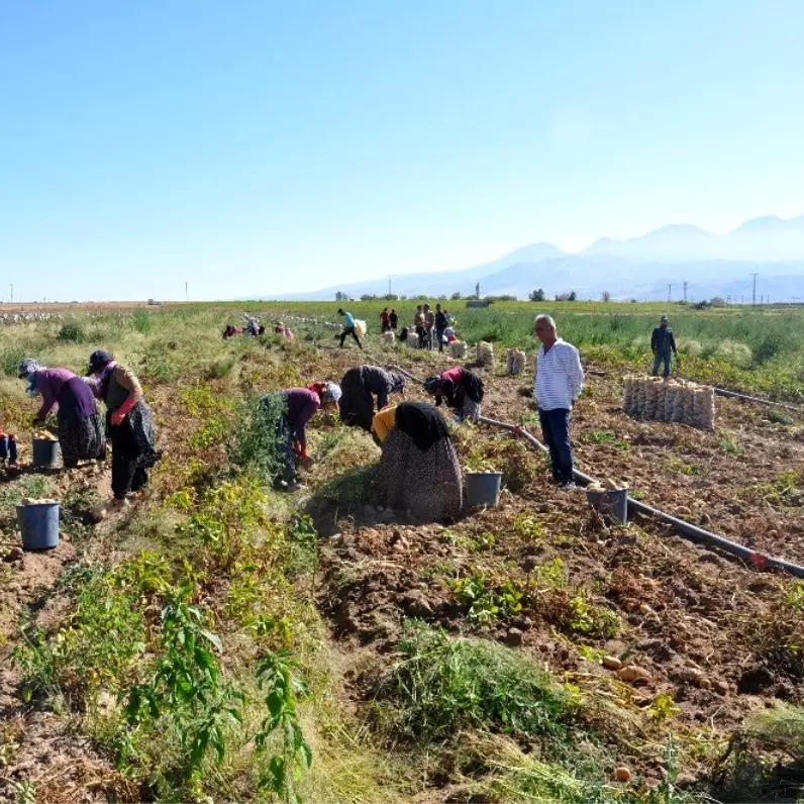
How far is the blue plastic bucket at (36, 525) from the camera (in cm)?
545.7
